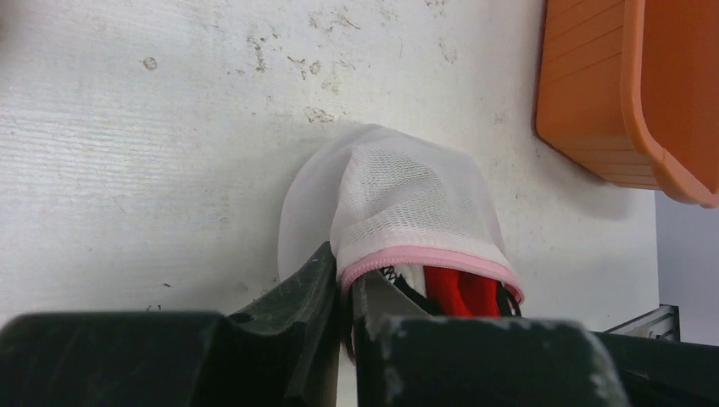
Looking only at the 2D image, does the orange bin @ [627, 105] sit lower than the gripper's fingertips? no
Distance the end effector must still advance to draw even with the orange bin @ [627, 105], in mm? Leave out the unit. 170
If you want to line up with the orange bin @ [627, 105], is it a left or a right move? right
